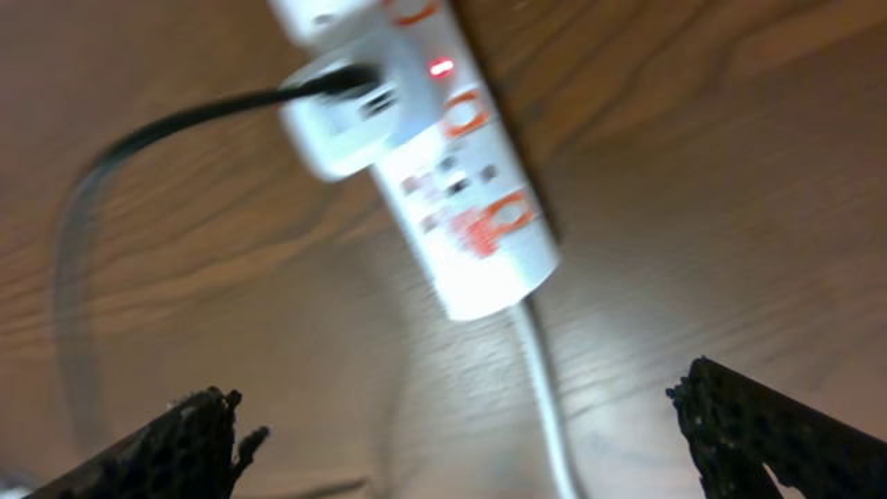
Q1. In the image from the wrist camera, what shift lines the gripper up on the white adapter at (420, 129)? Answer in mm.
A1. 9 millimetres to the left, then 37 millimetres up

